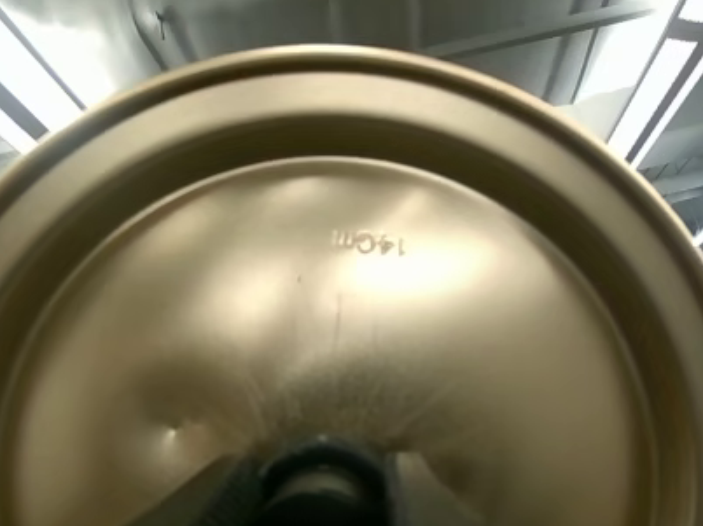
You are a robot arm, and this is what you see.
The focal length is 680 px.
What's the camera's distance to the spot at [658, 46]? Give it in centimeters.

Somewhere near 211.2 cm.

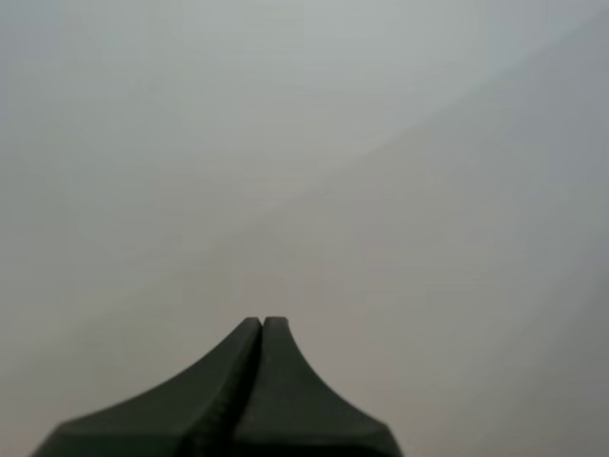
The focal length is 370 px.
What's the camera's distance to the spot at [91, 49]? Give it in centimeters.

Somewhere near 29.0 cm.

